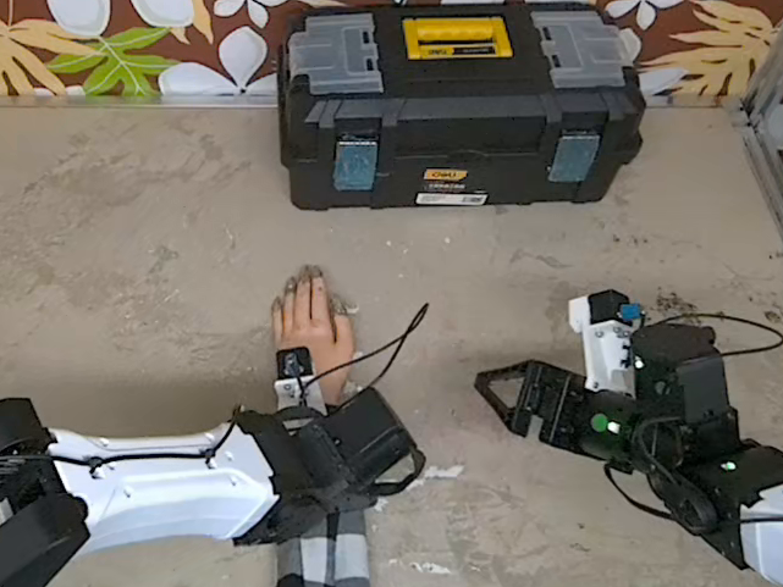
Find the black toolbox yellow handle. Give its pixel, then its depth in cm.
(472, 103), 99.0 cm
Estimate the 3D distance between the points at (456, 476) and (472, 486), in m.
0.02
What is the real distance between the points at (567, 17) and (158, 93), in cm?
56.0
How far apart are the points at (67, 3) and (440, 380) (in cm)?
65.8
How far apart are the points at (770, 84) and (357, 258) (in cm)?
63.6
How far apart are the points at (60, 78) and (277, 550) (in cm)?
71.2
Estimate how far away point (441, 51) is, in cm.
103.4
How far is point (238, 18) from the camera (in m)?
1.17
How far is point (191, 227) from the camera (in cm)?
110.5
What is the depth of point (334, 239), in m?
1.09
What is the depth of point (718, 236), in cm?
110.4
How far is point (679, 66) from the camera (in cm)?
123.1
